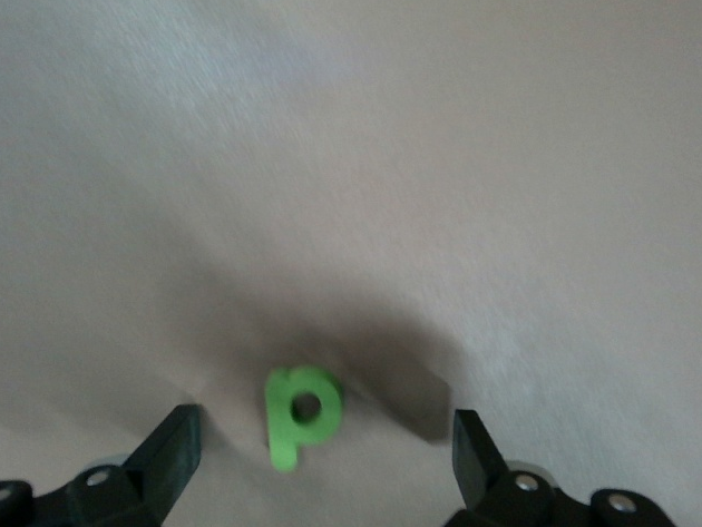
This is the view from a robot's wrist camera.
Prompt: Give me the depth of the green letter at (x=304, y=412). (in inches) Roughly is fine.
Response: Roughly 6in.

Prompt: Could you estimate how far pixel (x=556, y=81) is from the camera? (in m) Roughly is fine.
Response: 0.14m.

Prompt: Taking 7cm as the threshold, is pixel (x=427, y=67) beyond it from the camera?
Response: Yes.

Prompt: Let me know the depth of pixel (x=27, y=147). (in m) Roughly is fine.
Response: Around 0.13m.

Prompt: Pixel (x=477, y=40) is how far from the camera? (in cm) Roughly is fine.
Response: Close to 14cm.

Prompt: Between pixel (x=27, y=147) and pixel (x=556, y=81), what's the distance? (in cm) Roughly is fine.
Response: Close to 17cm.

